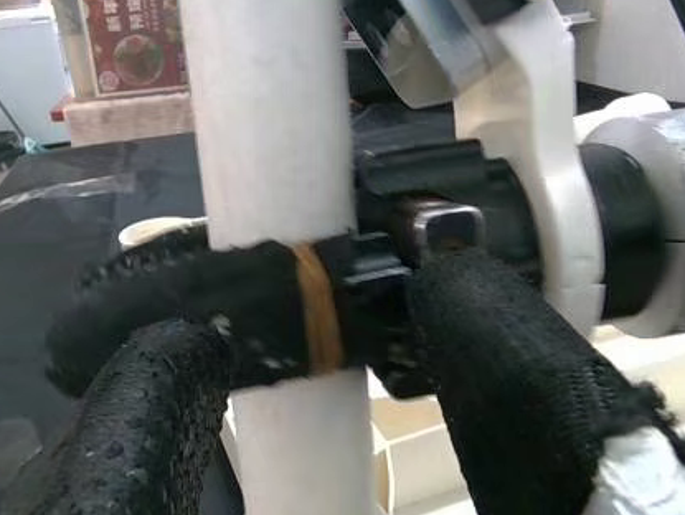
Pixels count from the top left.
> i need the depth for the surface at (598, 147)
Around 165 mm.
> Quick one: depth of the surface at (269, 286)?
The depth is 114 mm.
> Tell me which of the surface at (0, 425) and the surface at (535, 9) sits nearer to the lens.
The surface at (535, 9) is closest.
